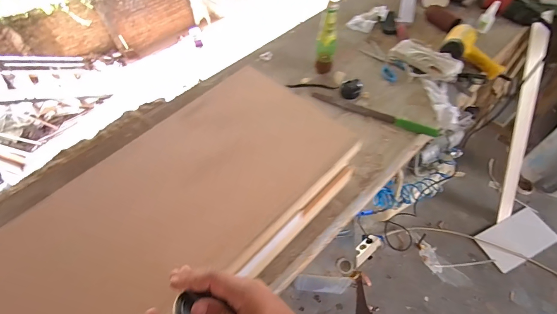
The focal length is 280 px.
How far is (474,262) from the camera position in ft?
4.330

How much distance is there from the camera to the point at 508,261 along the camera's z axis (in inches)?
52.22

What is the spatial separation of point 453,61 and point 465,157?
1.004 m

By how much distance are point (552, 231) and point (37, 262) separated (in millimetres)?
1974

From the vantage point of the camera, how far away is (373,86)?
2.871ft

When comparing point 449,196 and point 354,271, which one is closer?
point 354,271

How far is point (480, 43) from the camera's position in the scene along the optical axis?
110.0 cm

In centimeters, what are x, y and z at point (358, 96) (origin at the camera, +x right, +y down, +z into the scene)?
(24.5, -18.3, 86.1)

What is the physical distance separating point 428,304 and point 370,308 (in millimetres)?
257

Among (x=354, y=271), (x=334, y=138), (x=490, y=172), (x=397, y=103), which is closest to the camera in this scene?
(x=334, y=138)

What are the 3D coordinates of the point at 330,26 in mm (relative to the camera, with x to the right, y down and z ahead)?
(145, -361, 786)

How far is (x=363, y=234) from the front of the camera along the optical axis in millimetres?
1369

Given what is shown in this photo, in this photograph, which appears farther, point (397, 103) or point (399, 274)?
point (399, 274)

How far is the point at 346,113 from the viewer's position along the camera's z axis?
31.79 inches

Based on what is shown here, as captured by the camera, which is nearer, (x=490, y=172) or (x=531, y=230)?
(x=531, y=230)

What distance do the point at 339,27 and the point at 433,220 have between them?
3.415 ft

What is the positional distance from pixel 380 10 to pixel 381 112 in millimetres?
488

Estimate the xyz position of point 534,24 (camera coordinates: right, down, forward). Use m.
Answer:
(0.907, -0.469, 1.005)

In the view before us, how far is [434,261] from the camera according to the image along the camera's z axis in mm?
1330

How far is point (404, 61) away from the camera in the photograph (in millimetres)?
908

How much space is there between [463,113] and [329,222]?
3.057 feet

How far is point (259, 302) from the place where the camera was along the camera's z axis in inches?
9.96

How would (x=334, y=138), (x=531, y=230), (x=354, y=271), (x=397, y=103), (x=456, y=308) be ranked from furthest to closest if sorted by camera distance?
(x=531, y=230), (x=456, y=308), (x=354, y=271), (x=397, y=103), (x=334, y=138)
